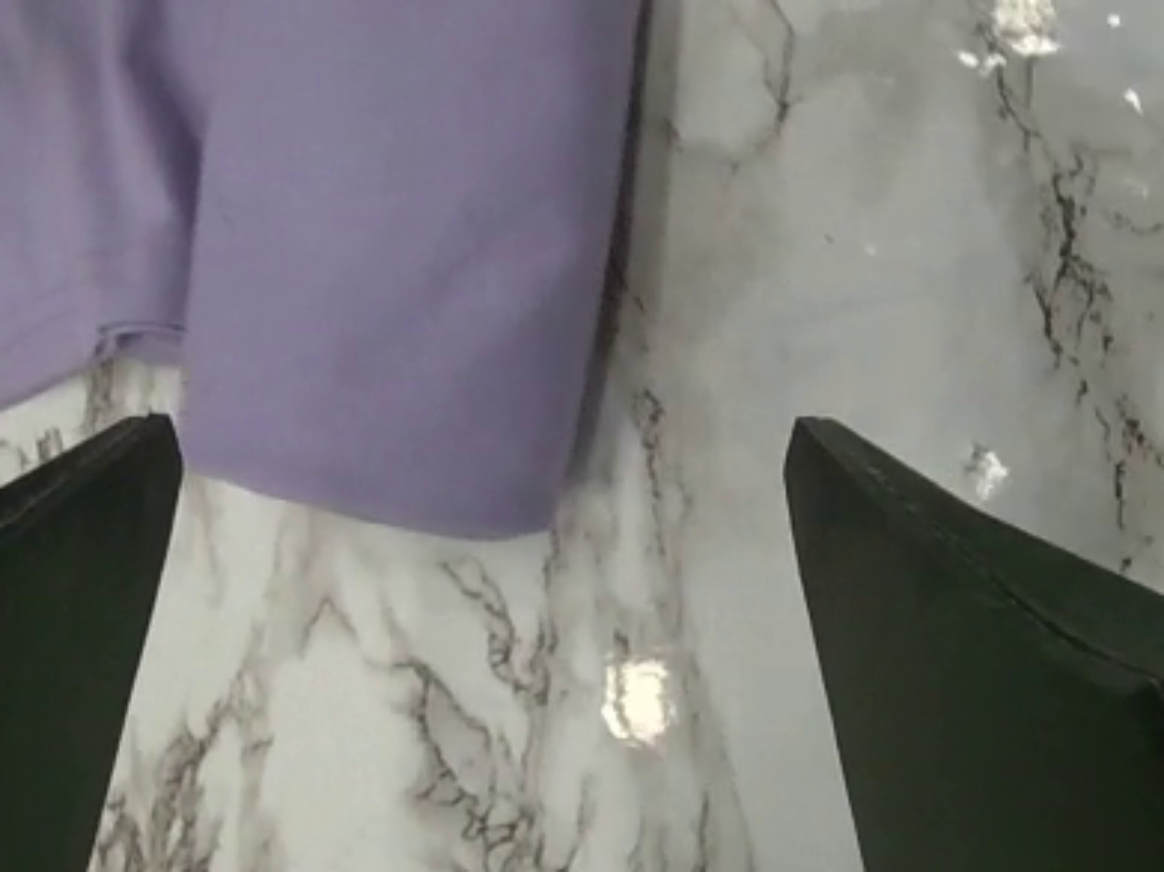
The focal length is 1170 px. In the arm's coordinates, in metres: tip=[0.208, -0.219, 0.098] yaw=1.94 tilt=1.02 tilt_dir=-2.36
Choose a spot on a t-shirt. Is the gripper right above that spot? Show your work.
T-shirt: pixel (257, 108)
Where the gripper would land: (724, 409)
Gap right in the image ≈ -0.077 m
Gap up in the image ≈ 0.057 m
Image right, in the arm's axes = (cos(yaw), sin(yaw)) = (cos(1.94), sin(1.94)) = (-0.361, 0.933)
Image up, in the arm's axes = (-sin(yaw), cos(yaw)) = (-0.933, -0.361)
Move = gap right × image right + gap up × image up = -0.077 × (-0.361, 0.933) + 0.057 × (-0.933, -0.361) = (-0.025, -0.092) m
Goal = tip + move = (0.208, -0.219) + (-0.025, -0.092) = (0.183, -0.311) m
Distance to move = √((-0.025)² + (-0.092)²) = 0.095 m
Lined up (within 0.02 m)? 0.095 ≥ 0.02, so no
